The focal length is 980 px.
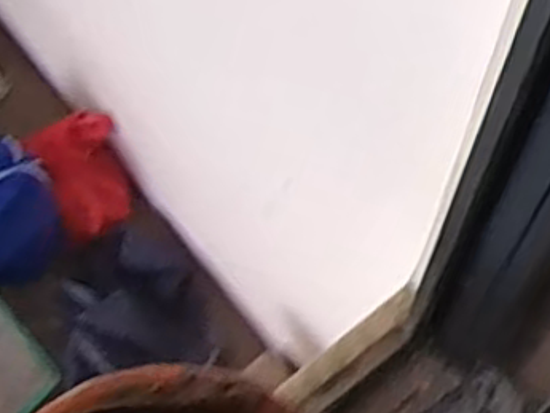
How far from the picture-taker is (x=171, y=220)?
5.317ft

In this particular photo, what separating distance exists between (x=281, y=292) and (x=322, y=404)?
2.644 ft

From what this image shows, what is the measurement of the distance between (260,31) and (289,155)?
9.57 inches

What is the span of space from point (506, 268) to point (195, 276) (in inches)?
39.47

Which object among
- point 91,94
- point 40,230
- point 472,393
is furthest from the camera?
point 91,94

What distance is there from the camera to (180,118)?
1728 millimetres

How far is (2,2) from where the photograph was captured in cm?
173.7

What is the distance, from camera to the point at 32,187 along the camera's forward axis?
1.539 metres

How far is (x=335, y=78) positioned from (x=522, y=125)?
1.261 m

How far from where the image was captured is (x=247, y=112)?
1.739 meters

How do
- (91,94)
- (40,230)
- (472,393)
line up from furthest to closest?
(91,94) > (40,230) > (472,393)

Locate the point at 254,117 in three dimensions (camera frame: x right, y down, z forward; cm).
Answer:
(-3.7, -15.8, 173.7)

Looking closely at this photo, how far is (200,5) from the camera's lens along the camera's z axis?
179.8 centimetres

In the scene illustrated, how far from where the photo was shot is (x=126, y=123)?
170.0cm

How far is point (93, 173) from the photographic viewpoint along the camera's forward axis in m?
1.594

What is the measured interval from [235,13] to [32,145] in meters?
0.471

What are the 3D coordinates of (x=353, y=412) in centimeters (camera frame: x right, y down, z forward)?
(6.0, 15.9, 77.2)

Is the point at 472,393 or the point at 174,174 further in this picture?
the point at 174,174

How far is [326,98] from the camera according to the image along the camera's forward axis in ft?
5.779

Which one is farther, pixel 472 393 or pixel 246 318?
pixel 246 318

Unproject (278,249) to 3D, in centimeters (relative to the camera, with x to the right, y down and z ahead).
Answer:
(0.5, 7.1, 164.3)

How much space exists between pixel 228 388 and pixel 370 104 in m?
1.179

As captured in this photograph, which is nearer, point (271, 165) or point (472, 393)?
point (472, 393)
